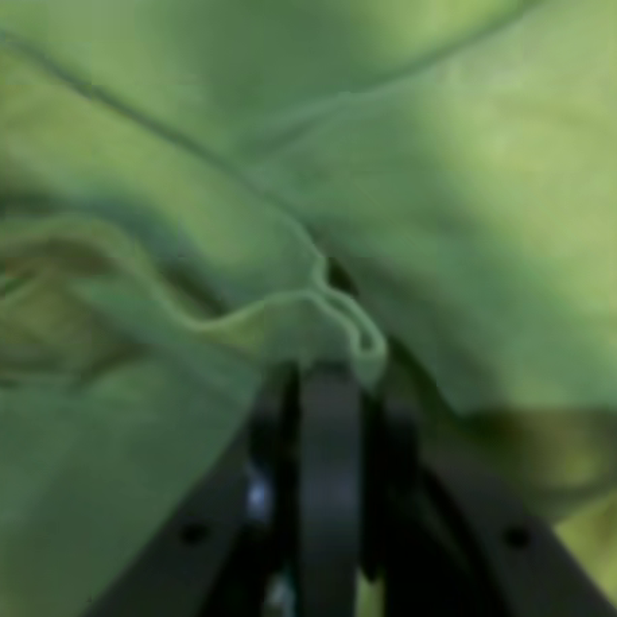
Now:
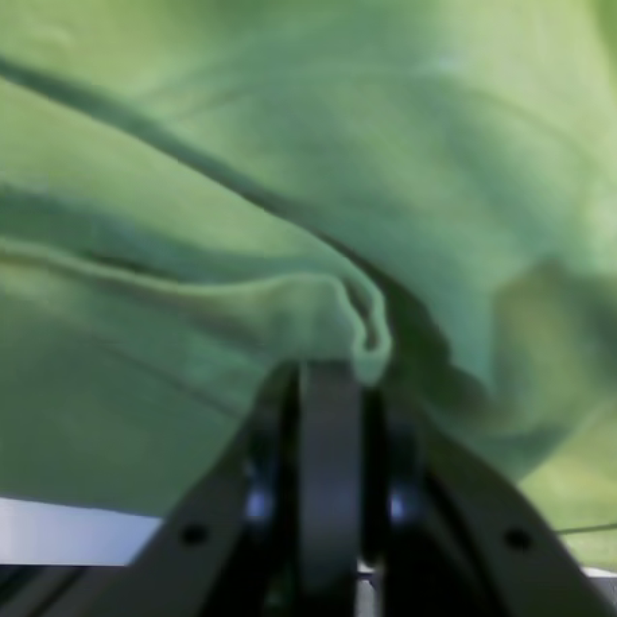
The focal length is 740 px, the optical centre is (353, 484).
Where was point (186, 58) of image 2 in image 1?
hidden
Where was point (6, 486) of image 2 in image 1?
out of view
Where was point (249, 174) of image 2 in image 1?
hidden
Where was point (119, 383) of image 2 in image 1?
out of view
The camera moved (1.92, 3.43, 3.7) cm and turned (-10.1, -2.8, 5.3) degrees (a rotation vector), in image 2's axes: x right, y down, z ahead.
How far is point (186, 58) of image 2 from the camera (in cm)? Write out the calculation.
Match in image 1: hidden, so can't triangulate
Depth by eye ~ 14.0 cm
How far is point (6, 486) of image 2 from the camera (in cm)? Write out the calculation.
Match in image 1: out of view, so can't triangulate
Depth by eye ~ 19.5 cm
